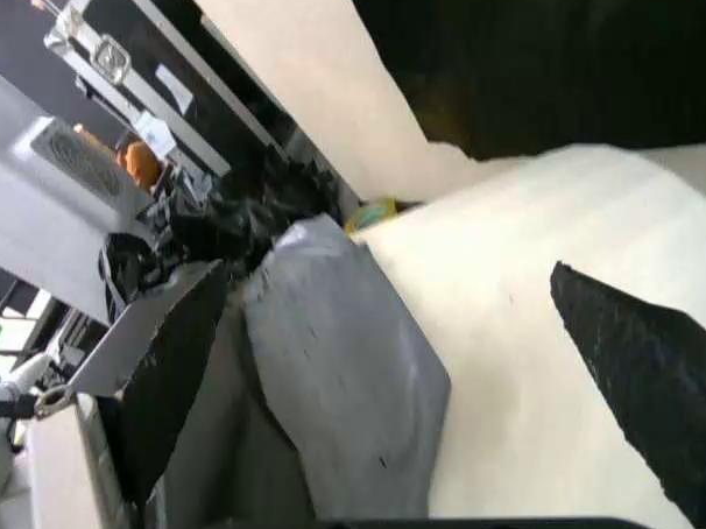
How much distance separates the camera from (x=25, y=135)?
49.22 inches

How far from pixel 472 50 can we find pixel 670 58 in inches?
6.05

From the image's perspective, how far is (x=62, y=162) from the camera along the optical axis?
1.318 meters

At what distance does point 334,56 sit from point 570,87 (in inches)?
14.41

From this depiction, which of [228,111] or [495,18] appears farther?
[228,111]

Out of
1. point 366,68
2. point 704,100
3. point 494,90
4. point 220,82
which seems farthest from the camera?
point 220,82

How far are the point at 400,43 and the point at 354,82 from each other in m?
0.220

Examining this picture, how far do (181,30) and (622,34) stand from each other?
1090 millimetres

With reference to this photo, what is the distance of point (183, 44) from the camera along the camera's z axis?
1.039 metres

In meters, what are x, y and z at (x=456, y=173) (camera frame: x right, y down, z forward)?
(0.176, -0.119, 0.655)

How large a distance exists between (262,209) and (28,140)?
952mm

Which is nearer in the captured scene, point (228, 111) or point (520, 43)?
point (520, 43)

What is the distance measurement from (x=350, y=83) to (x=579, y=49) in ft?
1.260

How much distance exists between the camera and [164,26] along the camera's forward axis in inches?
39.75

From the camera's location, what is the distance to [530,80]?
36.1 cm

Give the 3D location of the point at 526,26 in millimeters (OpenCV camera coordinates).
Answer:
(148, -153, 324)

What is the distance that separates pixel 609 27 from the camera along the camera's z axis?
291 mm

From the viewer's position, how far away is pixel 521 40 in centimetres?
33.5

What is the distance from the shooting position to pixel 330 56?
1.992 feet

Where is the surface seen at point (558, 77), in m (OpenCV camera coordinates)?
(0.185, -0.127, 0.342)

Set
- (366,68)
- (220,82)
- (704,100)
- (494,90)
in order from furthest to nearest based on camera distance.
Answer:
(220,82) > (366,68) > (494,90) > (704,100)

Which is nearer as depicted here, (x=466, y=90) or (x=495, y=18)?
(x=495, y=18)

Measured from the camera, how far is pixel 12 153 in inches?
46.09
